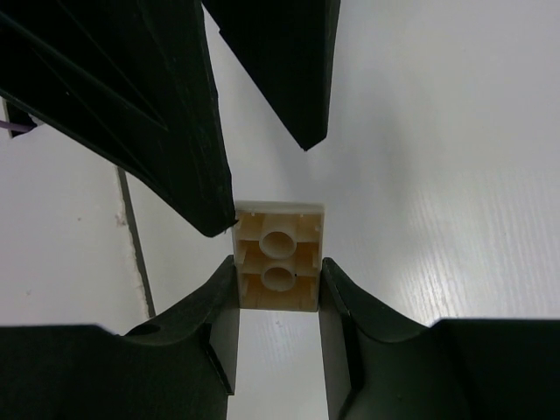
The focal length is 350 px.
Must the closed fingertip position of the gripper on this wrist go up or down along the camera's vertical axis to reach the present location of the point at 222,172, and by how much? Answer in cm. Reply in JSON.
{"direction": "up", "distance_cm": 3.3}

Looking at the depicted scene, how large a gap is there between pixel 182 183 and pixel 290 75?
6.9 cm

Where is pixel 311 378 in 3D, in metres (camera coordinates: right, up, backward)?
(0.022, -0.142, -0.295)

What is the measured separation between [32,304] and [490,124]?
0.480 m

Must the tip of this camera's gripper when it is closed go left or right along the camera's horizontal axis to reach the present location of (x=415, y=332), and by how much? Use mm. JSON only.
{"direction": "right", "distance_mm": 29}

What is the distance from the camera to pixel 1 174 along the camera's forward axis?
1.263ft

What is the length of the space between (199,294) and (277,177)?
20.4 cm

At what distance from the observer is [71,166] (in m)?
0.356

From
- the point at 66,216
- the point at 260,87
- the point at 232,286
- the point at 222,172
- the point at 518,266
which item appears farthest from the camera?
the point at 66,216

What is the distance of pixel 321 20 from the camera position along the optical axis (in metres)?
0.119

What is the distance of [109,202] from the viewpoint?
344 millimetres

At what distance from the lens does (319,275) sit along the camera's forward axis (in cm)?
12.5

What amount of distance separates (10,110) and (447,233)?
1.512 ft

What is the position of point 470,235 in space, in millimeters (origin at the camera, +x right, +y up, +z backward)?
(137, -16, -255)

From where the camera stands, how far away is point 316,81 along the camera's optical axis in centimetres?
13.3

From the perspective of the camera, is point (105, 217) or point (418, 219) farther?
point (105, 217)

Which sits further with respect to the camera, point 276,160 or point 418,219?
point 276,160

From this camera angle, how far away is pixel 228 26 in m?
0.138

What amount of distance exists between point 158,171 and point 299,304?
71mm

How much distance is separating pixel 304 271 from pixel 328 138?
0.181m

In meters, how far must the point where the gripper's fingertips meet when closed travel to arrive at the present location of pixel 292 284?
0.024

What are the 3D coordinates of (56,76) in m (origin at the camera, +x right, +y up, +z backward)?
(-0.061, 0.037, -0.091)

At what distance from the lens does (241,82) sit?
11.89 inches

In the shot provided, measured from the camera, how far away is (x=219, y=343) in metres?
0.089

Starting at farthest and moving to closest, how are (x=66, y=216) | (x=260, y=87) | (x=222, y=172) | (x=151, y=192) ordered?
(x=66, y=216) > (x=151, y=192) > (x=260, y=87) > (x=222, y=172)

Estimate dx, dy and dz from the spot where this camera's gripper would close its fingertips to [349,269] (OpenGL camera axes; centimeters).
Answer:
(5.4, -2.3, -13.3)
